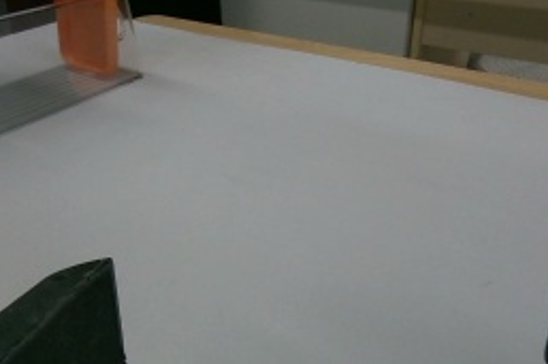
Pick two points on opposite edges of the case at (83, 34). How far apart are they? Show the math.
Real span ~ 5.2 cm
Endpoints: (58, 34), (122, 34)
Span in pixels = 122 - 58 = 64 px
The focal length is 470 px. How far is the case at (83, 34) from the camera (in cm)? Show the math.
Distance = focal length * real span / span in pixels = 470 * 5.2 / 64 = 38.2 cm
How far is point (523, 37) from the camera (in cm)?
128.0
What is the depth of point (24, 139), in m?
0.33
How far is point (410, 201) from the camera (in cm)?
25.8
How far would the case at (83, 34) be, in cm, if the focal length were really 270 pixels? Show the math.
Distance = focal length * real span / span in pixels = 270 * 5.2 / 64 = 21.9 cm
